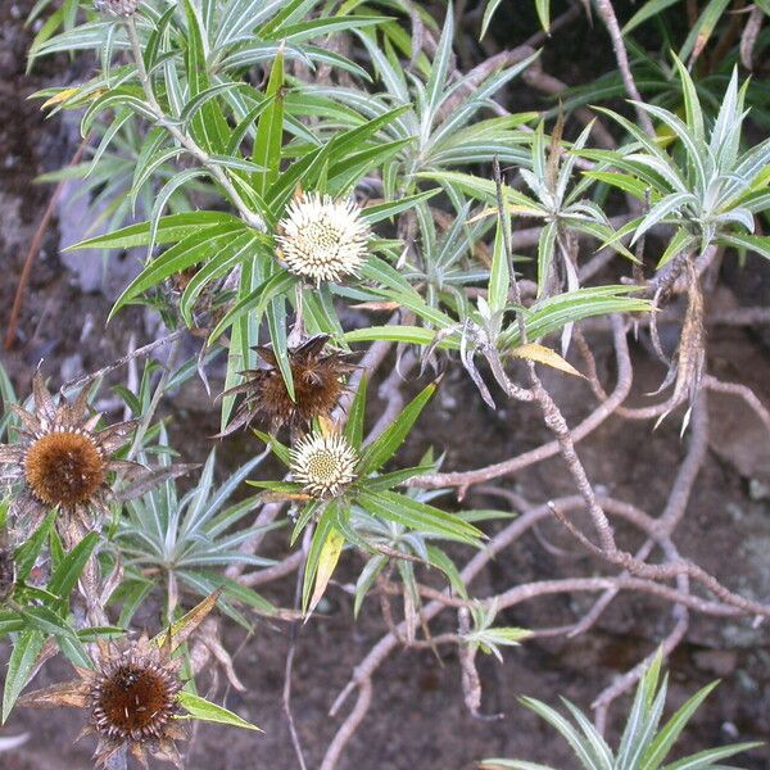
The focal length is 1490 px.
How wide does the hand have to open to take the flower disc florets at (322,238)? (Unit: inches) Roughly is fine.

1

Give me the range from the camera to the brown seed head at (306,386). (Unit: inches) Roughly is fine.

15

